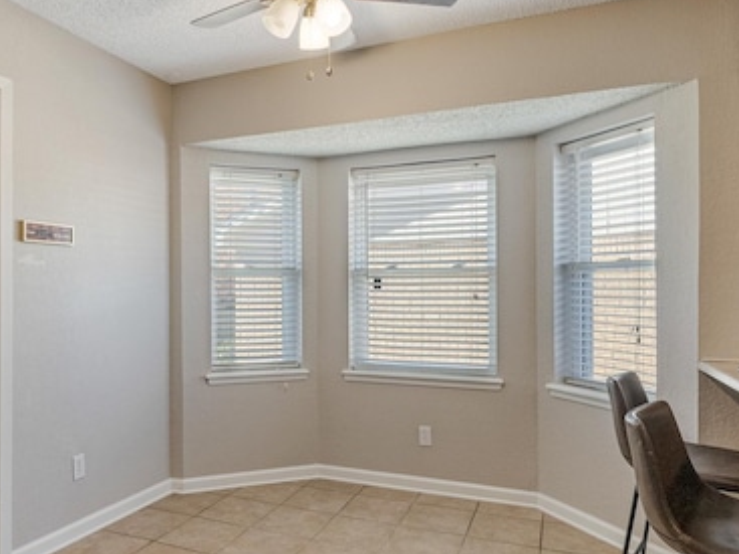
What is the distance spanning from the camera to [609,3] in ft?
9.12

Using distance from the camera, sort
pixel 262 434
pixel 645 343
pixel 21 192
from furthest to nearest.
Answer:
pixel 262 434, pixel 645 343, pixel 21 192

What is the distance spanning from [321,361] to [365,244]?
829mm

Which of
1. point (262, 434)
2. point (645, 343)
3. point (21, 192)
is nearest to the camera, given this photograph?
point (21, 192)

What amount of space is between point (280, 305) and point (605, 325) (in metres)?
1.92

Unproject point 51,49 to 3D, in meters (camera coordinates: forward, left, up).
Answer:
(2.67, 1.55, 1.11)

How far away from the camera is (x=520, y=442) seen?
11.5 feet

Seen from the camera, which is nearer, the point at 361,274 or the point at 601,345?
the point at 601,345

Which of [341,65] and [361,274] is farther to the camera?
[361,274]

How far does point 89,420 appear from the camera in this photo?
9.37ft

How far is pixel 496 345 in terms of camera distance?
3.55 meters

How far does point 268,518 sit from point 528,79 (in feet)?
8.59

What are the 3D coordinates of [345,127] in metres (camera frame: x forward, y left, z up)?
(3.23, 0.15, 0.82)

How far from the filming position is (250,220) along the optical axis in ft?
12.3

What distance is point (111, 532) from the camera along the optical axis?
2.86m

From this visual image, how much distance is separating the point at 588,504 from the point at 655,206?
5.02ft

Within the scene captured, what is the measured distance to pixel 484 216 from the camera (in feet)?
11.8

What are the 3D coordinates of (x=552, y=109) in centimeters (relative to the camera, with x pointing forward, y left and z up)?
(303, -89, 82)

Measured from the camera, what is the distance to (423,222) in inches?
146

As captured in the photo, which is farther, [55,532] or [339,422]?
[339,422]

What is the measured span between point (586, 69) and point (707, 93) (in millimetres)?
489

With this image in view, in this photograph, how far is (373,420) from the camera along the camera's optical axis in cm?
375

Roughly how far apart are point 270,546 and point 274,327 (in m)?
1.44
